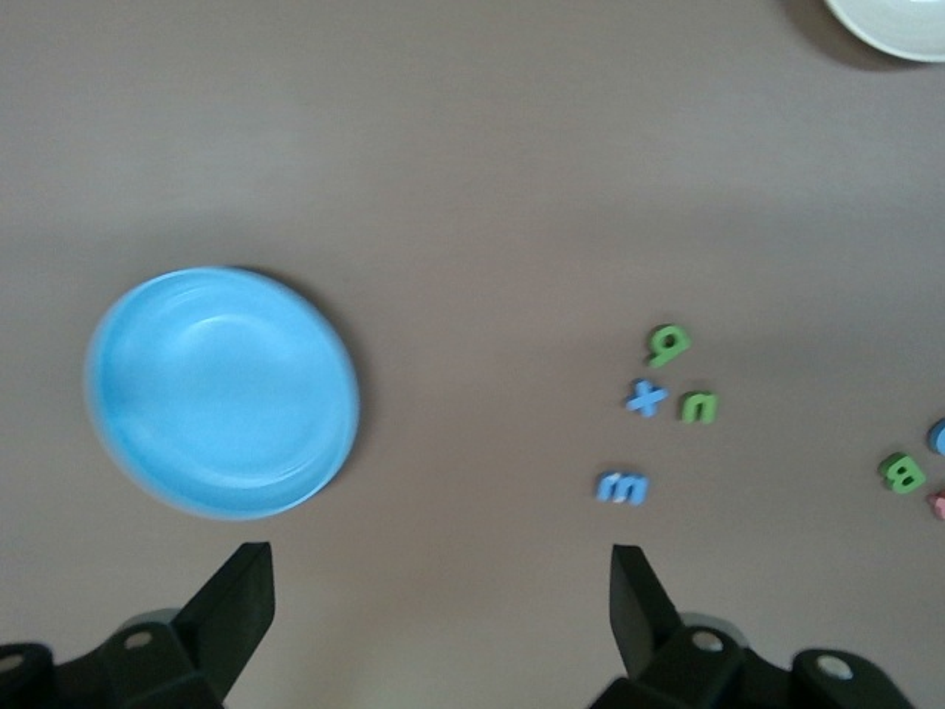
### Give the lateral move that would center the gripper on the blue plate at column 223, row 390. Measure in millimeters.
Something like 189 mm left.

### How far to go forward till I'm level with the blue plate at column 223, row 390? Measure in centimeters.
Close to 28.5 cm.

